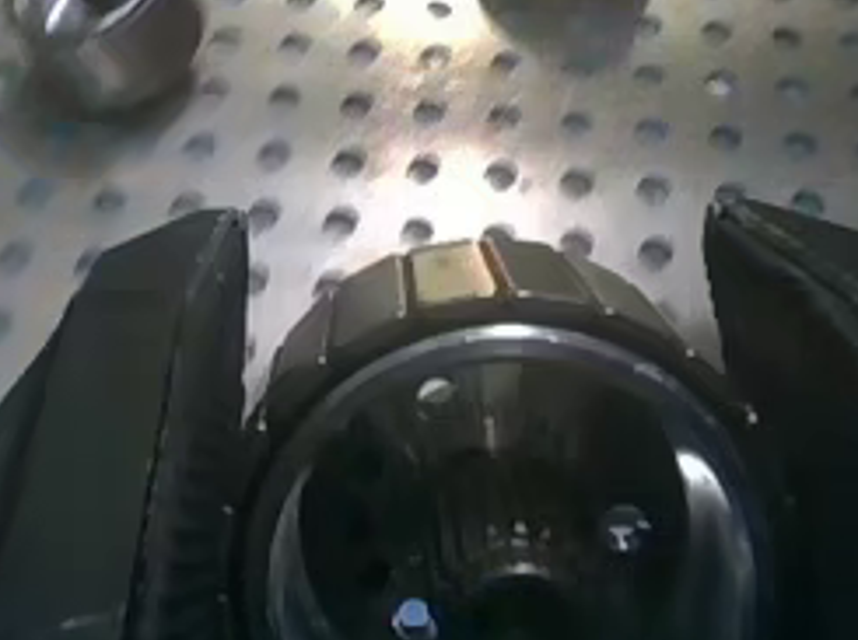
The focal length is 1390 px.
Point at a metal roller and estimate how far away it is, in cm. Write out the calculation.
Position in the image: (509, 540)
Endpoints: (239, 545), (775, 545)
Size in the image = 775 − 239 = 536 px
Actual size ≈ 3.3 cm
Distance from the camera = focal length × actual size / size in the image = 1390 × 3.3 / 536 = 8.6 cm
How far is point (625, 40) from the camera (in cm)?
29.0
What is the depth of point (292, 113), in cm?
28.2
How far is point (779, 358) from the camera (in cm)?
8.9
